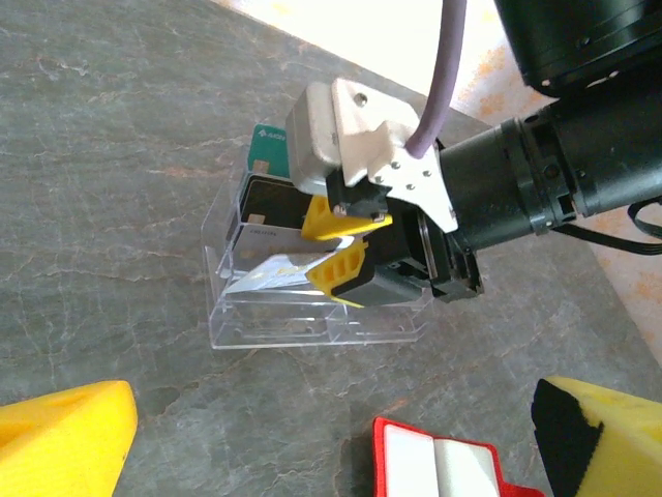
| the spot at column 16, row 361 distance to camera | 22 cm |
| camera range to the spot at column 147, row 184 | 33 cm |
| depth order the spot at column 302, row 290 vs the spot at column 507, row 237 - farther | the spot at column 302, row 290 |
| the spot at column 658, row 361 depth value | 63 cm |
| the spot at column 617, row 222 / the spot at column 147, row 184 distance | 81 cm |
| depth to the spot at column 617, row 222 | 75 cm |
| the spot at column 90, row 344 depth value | 25 cm |
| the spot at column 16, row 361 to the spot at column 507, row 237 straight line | 27 cm |
